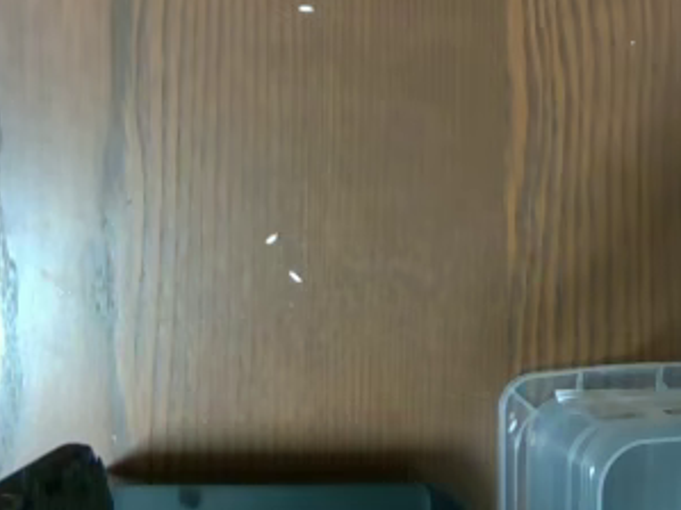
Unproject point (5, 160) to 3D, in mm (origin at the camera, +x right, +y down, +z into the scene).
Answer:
(-151, -44, 354)

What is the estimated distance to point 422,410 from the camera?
14.81 inches

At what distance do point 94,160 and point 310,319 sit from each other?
0.126 metres

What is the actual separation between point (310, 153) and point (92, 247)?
11.1 centimetres

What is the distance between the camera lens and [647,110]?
38.6cm

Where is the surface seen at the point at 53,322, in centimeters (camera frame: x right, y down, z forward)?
(-13.0, 3.0, 35.7)

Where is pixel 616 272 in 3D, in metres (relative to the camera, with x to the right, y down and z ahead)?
(0.149, 0.009, 0.385)

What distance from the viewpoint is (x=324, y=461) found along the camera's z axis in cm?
37.1

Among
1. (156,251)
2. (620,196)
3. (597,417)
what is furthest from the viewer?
(620,196)

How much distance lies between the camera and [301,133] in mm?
367

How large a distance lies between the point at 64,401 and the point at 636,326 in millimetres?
288

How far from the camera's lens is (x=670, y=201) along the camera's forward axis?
0.388 m

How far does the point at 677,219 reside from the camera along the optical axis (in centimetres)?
38.9

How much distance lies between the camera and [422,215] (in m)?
0.374

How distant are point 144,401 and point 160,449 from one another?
0.024 m

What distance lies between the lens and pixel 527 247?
1.248ft

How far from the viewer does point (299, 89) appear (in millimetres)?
367

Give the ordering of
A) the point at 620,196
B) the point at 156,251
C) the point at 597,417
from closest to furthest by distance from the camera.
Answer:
1. the point at 597,417
2. the point at 156,251
3. the point at 620,196

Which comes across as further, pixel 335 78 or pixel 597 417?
pixel 335 78

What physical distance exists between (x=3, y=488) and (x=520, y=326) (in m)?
0.324

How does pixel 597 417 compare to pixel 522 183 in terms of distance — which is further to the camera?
pixel 522 183

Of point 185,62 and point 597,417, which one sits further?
point 185,62

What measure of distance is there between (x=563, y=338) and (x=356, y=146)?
14.8 centimetres
